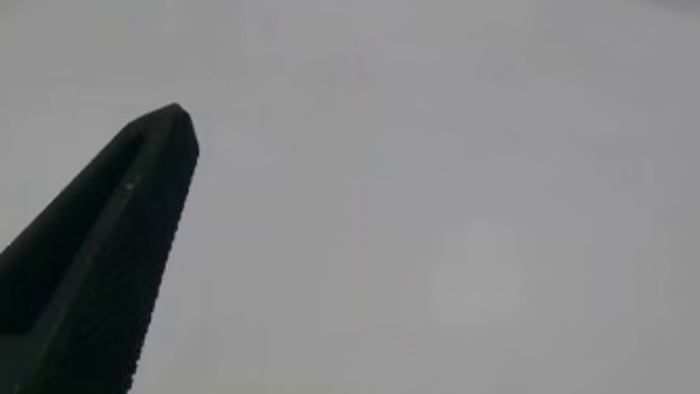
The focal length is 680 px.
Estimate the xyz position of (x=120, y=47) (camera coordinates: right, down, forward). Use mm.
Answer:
(-121, -80, 369)

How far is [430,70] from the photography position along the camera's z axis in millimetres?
366

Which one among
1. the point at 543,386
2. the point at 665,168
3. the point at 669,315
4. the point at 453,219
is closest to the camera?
the point at 543,386

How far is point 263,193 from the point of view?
0.303 metres

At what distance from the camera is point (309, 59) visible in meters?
0.369

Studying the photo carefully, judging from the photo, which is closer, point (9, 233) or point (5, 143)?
point (9, 233)

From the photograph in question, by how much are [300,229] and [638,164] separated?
16.7 centimetres

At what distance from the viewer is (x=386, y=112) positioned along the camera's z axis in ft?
1.122

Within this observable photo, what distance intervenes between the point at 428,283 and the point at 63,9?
0.872 feet

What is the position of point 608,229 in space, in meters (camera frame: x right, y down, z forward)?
(0.115, 0.014, 0.294)

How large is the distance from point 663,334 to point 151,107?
9.88 inches

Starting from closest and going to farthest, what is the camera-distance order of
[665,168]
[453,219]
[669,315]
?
[669,315] < [453,219] < [665,168]

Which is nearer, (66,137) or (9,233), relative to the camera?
(9,233)

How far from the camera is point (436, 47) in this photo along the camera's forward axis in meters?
0.382

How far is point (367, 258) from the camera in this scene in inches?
11.04

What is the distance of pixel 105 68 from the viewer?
1.169 feet

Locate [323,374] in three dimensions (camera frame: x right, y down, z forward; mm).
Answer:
(-9, 62, 246)

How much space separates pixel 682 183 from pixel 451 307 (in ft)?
0.454

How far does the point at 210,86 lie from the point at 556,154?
176 mm

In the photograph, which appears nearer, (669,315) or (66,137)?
(669,315)

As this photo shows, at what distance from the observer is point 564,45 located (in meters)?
0.389

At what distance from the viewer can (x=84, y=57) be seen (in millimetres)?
362

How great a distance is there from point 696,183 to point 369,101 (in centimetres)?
16.6
